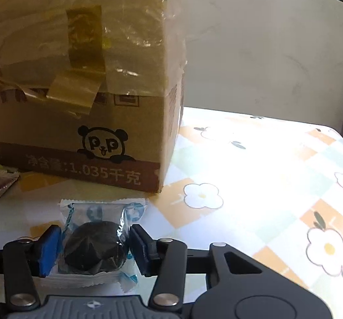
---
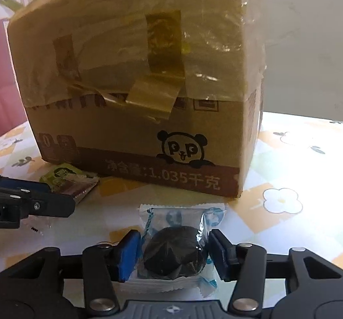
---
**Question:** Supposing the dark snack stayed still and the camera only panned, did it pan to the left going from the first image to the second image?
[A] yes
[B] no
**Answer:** A

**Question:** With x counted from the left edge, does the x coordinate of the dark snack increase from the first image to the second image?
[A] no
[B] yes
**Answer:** B

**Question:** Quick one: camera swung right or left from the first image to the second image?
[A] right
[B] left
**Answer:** B

